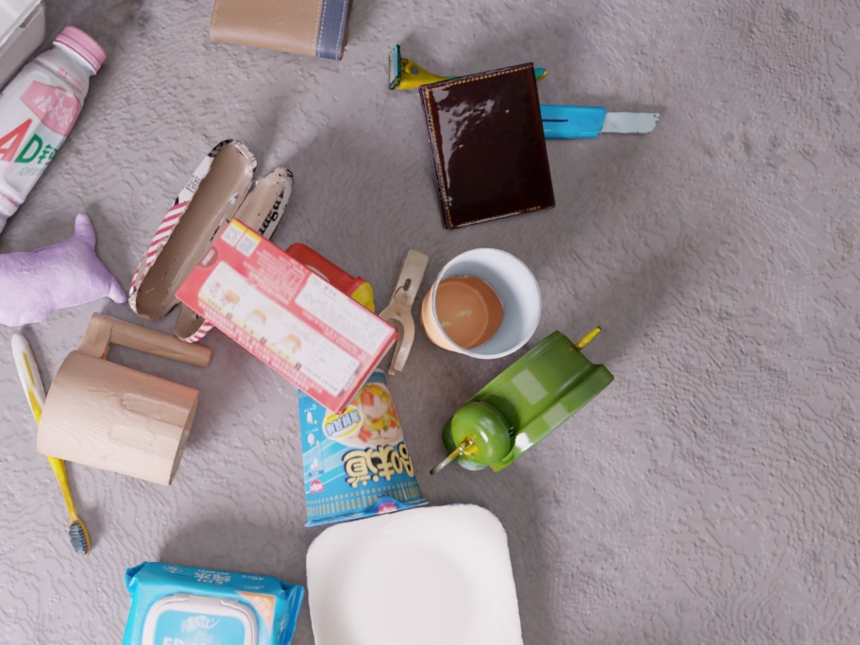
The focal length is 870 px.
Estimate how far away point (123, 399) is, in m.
0.643
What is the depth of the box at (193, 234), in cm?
69.3
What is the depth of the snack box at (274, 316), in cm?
63.5
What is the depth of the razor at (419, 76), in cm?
73.1
